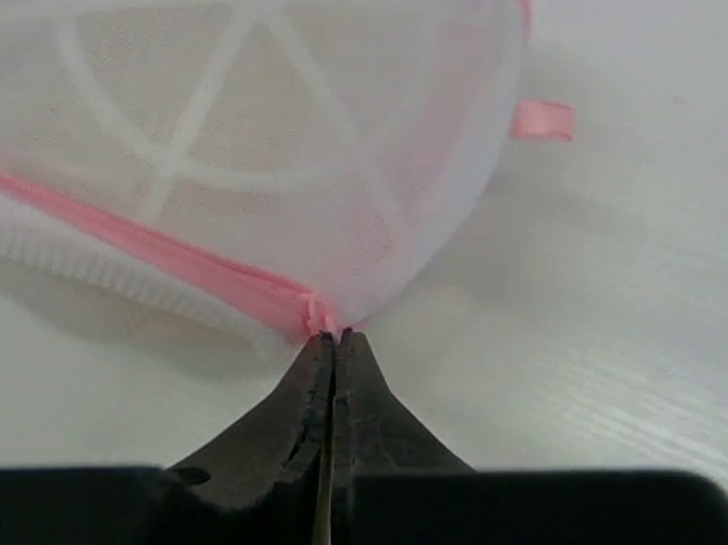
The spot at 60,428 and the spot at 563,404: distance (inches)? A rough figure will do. 8
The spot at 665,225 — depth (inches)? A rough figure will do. 10
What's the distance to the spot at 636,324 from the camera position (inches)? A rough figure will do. 10
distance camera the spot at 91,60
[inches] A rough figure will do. 6
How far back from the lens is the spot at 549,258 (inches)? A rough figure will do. 10
